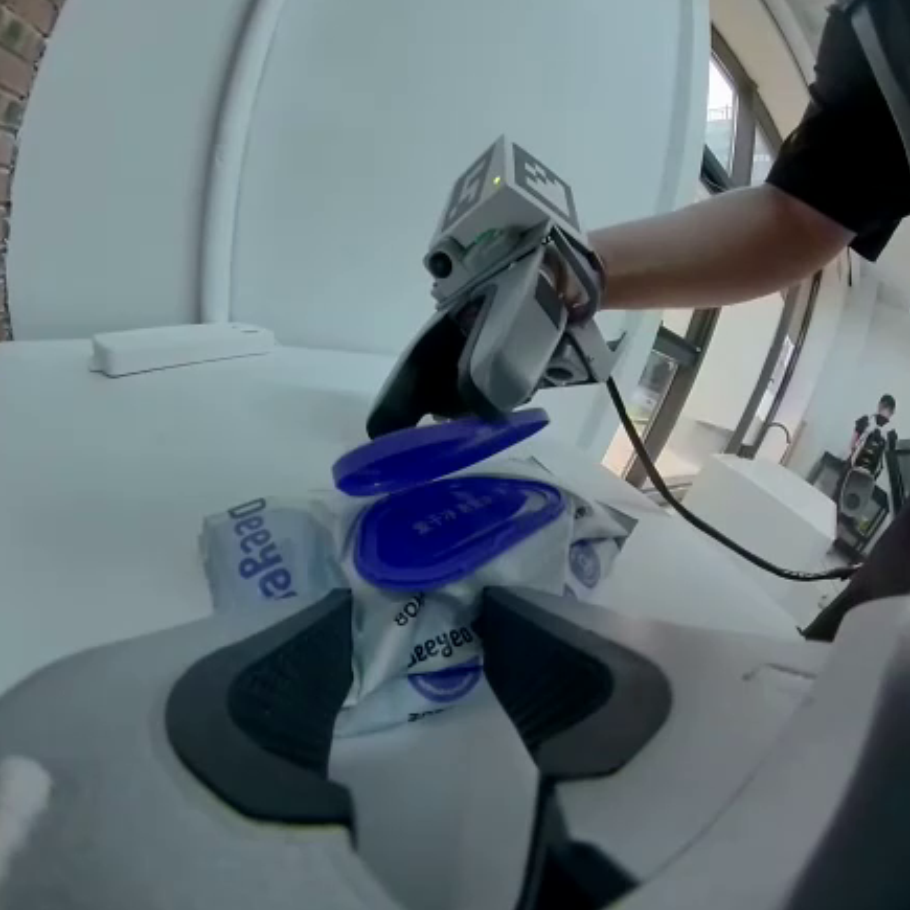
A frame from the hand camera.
[INFO] point-to-point distance the blue oval lid near (x=440, y=452)–the pack near (x=262, y=551) (mm): 76
[INFO] the blue oval lid major axis length (mm): 88
